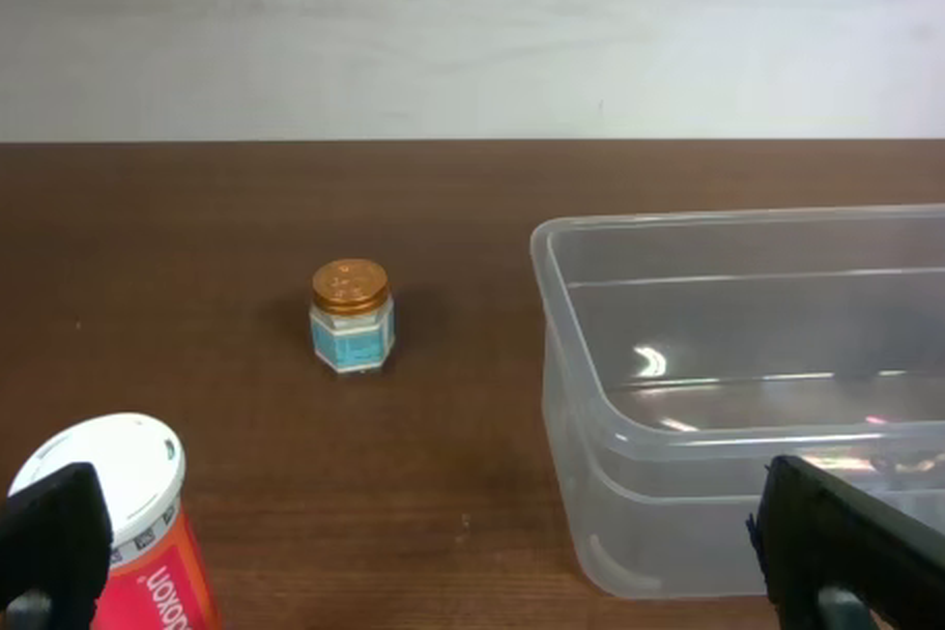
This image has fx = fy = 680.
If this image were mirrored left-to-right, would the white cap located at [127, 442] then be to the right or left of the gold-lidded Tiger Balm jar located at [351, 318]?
right
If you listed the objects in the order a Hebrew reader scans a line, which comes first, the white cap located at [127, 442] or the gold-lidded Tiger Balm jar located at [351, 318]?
the gold-lidded Tiger Balm jar
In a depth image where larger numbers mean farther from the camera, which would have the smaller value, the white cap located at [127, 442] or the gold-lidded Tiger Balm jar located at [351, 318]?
the white cap
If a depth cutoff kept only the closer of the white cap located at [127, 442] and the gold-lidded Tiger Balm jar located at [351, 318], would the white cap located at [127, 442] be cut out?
no
